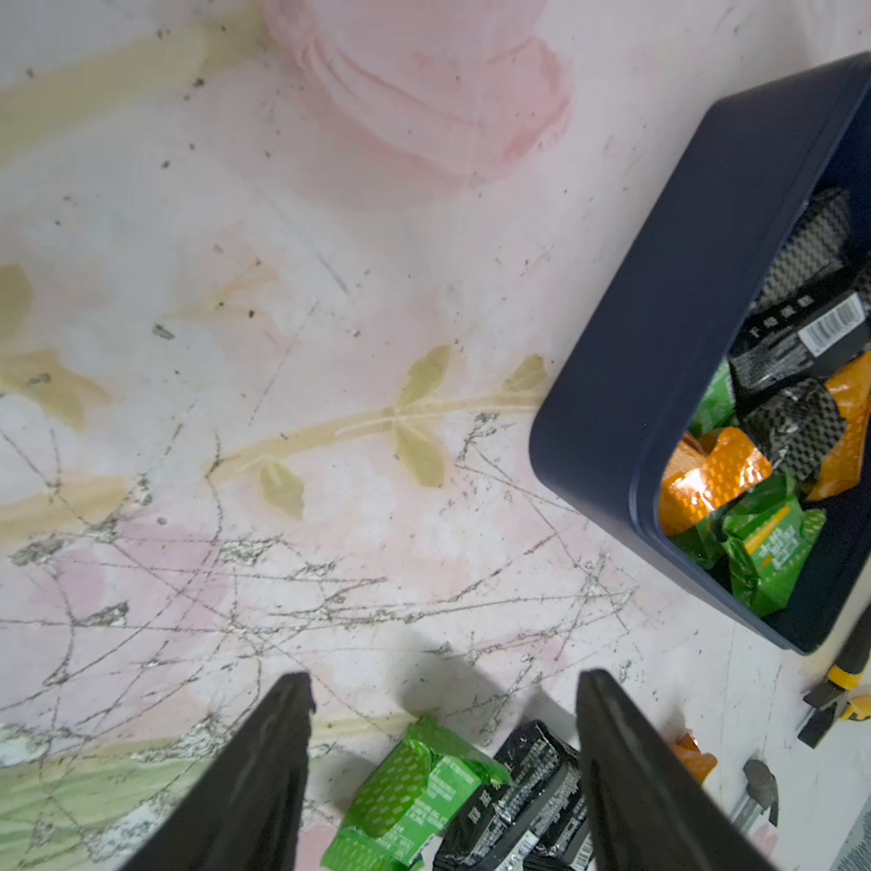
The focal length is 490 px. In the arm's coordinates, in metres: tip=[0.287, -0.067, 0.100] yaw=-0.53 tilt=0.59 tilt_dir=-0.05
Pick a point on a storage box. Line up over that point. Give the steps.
Storage box: at (829, 125)
Going straight down, the gripper lands at: (319, 537)
Error right in the image ≈ 0.161 m
Error up in the image ≈ 0.127 m
Image right, in the arm's axes = (cos(yaw), sin(yaw)) = (cos(-0.53), sin(-0.53)) = (0.863, -0.506)
Image up, in the arm's axes = (-sin(yaw), cos(yaw)) = (0.506, 0.863)
Move = error right · image right + error up · image up = 0.161 · (0.863, -0.506) + 0.127 · (0.506, 0.863) = (0.203, 0.028) m
Goal = tip + move = (0.287, -0.067) + (0.203, 0.028) = (0.490, -0.039) m
Distance to move = √(0.203² + 0.028²) = 0.205 m
Lined up to begin with (within 0.02 m)? 0.205 ≥ 0.02, so no
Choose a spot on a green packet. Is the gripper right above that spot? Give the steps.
Green packet: at (432, 772)
Going straight down, the gripper lands at: (319, 537)
Error right in the image ≈ 0.034 m
Error up in the image ≈ -0.094 m
Image right, in the arm's axes = (cos(yaw), sin(yaw)) = (cos(-0.53), sin(-0.53)) = (0.863, -0.506)
Image up, in the arm's axes = (-sin(yaw), cos(yaw)) = (0.506, 0.863)
Move = error right · image right + error up · image up = 0.034 · (0.863, -0.506) + (-0.094) · (0.506, 0.863) = (-0.018, -0.098) m
Goal = tip + move = (0.287, -0.067) + (-0.018, -0.098) = (0.269, -0.165) m
Distance to move = √((-0.018)² + (-0.098)²) = 0.100 m
Lined up (within 0.02 m)? 0.100 ≥ 0.02, so no
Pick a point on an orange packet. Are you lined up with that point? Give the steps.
Orange packet: at (848, 385)
Going straight down, the gripper lands at: (319, 537)
Error right in the image ≈ 0.243 m
Error up in the image ≈ 0.037 m
Image right, in the arm's axes = (cos(yaw), sin(yaw)) = (cos(-0.53), sin(-0.53)) = (0.863, -0.506)
Image up, in the arm's axes = (-sin(yaw), cos(yaw)) = (0.506, 0.863)
Move = error right · image right + error up · image up = 0.243 · (0.863, -0.506) + 0.037 · (0.506, 0.863) = (0.228, -0.091) m
Goal = tip + move = (0.287, -0.067) + (0.228, -0.091) = (0.515, -0.158) m
Distance to move = √(0.228² + (-0.091)²) = 0.245 m
Lined up (within 0.02 m)? 0.245 ≥ 0.02, so no
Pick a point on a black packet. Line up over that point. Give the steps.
Black packet: at (505, 818)
Going straight down, the gripper lands at: (319, 537)
Error right in the image ≈ 0.073 m
Error up in the image ≈ -0.141 m
Image right, in the arm's axes = (cos(yaw), sin(yaw)) = (cos(-0.53), sin(-0.53)) = (0.863, -0.506)
Image up, in the arm's axes = (-sin(yaw), cos(yaw)) = (0.506, 0.863)
Move = error right · image right + error up · image up = 0.073 · (0.863, -0.506) + (-0.141) · (0.506, 0.863) = (-0.008, -0.159) m
Goal = tip + move = (0.287, -0.067) + (-0.008, -0.159) = (0.279, -0.226) m
Distance to move = √((-0.008)² + (-0.159)²) = 0.159 m
Lined up to begin with (within 0.02 m)? 0.159 ≥ 0.02, so no
